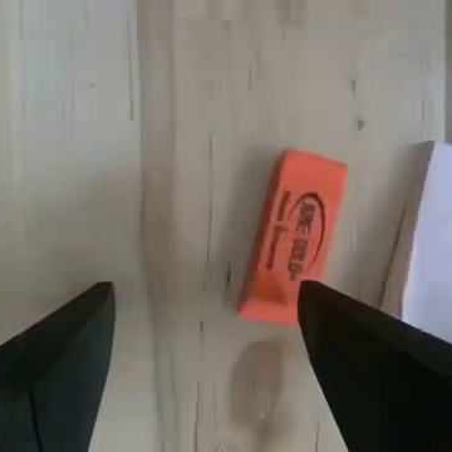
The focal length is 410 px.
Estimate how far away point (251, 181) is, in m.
0.104
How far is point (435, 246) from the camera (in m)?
0.117
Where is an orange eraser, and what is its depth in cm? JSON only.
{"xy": [308, 183], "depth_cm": 10.6}
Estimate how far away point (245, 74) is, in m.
0.102
